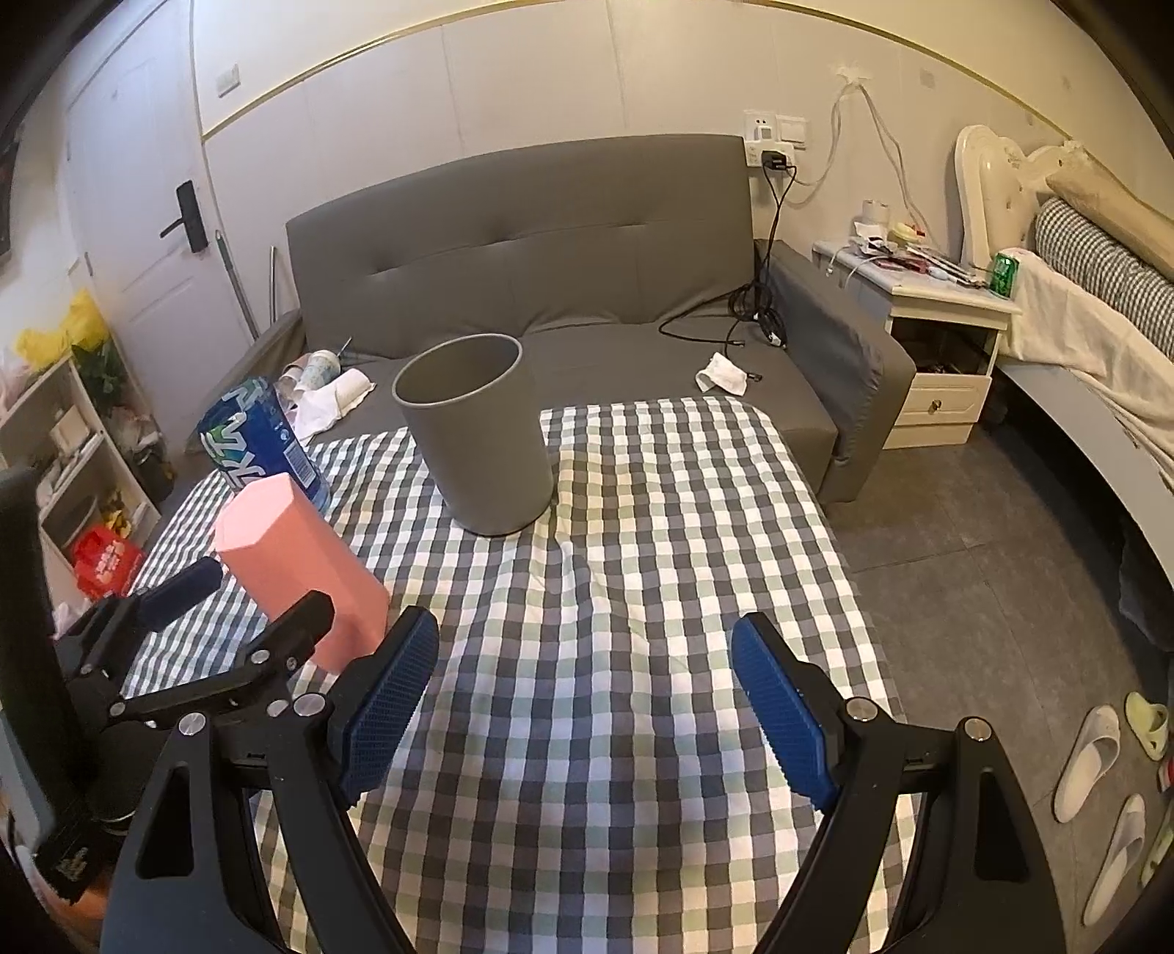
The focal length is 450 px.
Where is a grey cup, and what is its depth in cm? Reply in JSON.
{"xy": [467, 398], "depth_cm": 19.6}
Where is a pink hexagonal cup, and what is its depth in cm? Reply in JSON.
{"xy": [271, 534], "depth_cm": 15.7}
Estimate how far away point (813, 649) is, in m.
0.19
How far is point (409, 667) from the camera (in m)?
0.09
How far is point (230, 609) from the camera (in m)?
0.24
